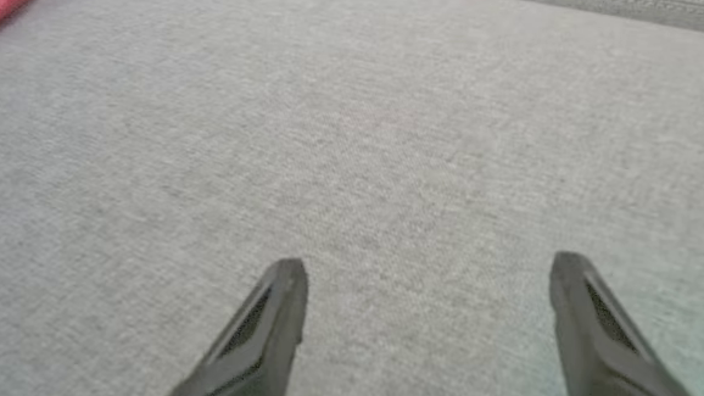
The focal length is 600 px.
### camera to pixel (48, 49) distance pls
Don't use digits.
Two hundred fifty-six millimetres.

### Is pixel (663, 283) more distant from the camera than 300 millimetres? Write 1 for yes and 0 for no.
0

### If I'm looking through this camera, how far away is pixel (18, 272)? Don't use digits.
One hundred forty-nine millimetres.

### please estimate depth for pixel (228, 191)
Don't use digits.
One hundred sixty-four millimetres.

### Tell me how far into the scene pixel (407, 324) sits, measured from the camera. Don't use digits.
One hundred twenty-one millimetres.

